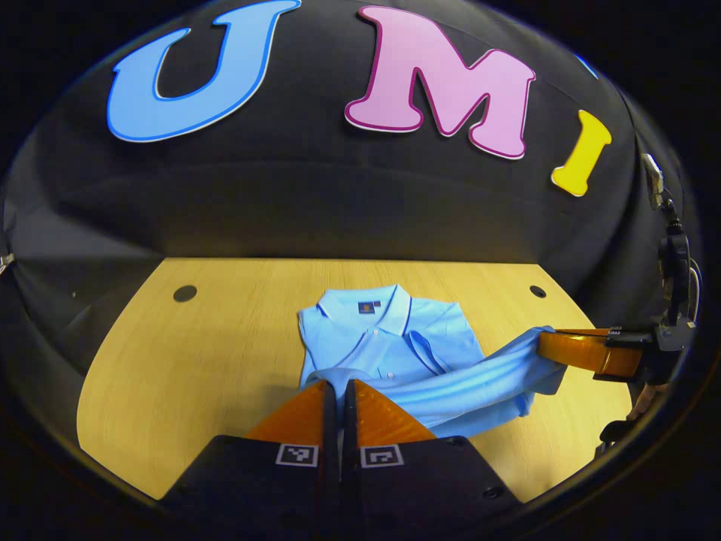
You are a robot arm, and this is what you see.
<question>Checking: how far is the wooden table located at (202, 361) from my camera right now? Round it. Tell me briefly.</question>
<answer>Roughly 27cm from the viewpoint.</answer>
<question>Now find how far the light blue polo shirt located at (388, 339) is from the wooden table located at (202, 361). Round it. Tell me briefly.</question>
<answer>approx 29cm</answer>
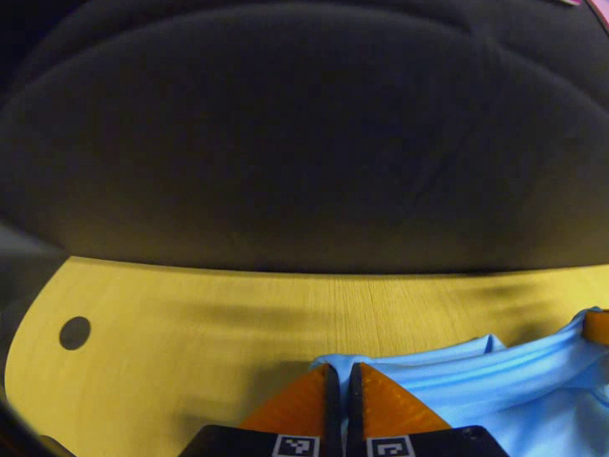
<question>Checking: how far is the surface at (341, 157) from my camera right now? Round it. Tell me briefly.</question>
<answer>Roughly 16cm from the viewpoint.</answer>
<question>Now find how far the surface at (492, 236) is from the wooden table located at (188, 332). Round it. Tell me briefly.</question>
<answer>approx 31cm</answer>
